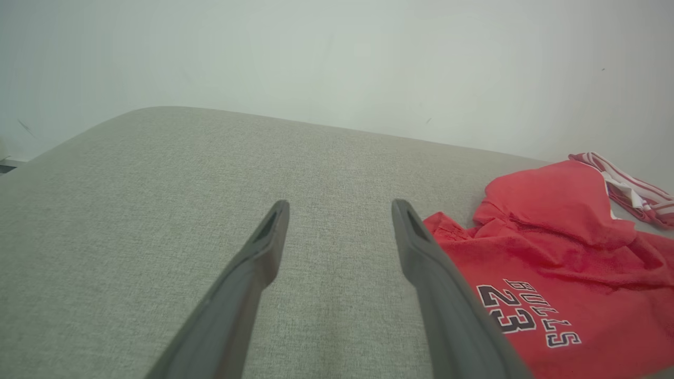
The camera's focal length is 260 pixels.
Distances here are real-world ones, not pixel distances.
1. Tell me how far it is between point column 88, row 153 and point column 76, row 133. Roughly is fine.
21 inches
2. depth from camera for point column 88, row 153
Roughly is fine.
12 inches
3. checking depth order, point column 63, row 313 or point column 291, row 101 nearer the camera?
Point column 63, row 313
4. Give the depth of point column 328, row 221 relative to the camera. Roughly is fine.
10 inches
